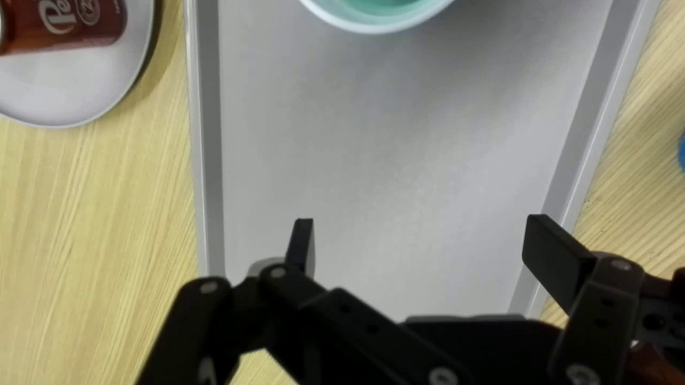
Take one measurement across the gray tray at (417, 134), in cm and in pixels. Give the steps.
Real size ≈ 30.8 cm
Edges: (193, 159), (599, 159)
Size in pixels = 599 - 193 = 406 px
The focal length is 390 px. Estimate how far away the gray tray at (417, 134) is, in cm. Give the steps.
Depth = focal length · real size / size in pixels = 390 · 30.8 / 406 = 29.6 cm
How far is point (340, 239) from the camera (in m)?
0.35
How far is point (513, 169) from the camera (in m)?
0.29
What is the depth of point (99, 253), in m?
0.42
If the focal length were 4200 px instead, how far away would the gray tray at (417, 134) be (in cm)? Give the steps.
Depth = focal length · real size / size in pixels = 4200 · 30.8 / 406 = 318.6 cm
